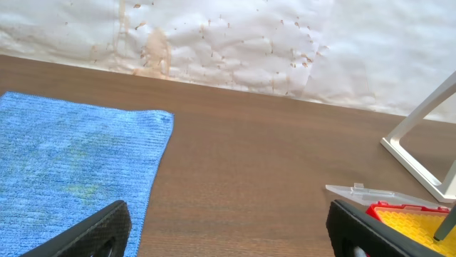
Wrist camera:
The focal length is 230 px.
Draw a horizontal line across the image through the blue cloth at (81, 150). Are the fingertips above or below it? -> The fingertips appear below the blue cloth at (81, 150) in the image.
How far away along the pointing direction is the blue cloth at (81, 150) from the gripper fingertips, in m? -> The fingertips would draw level with the blue cloth at (81, 150) after a forward move of 0.196 m.
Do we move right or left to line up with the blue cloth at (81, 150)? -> In this image, the blue cloth at (81, 150) sits on the gripper's left.
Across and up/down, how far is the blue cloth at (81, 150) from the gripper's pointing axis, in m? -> To line the gripper up with the blue cloth at (81, 150) in its own frame, it should move 0.215 m to the left and 0.099 m down.
